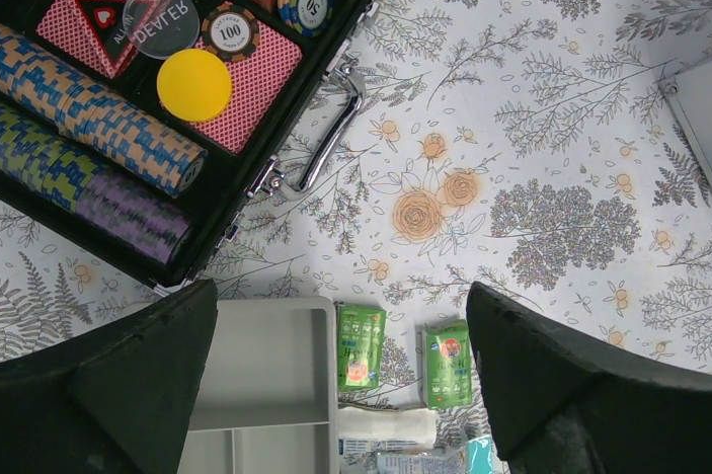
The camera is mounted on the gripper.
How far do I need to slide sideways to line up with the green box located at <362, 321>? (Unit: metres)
right by 0.015

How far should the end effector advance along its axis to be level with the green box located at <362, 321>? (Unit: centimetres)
7.5

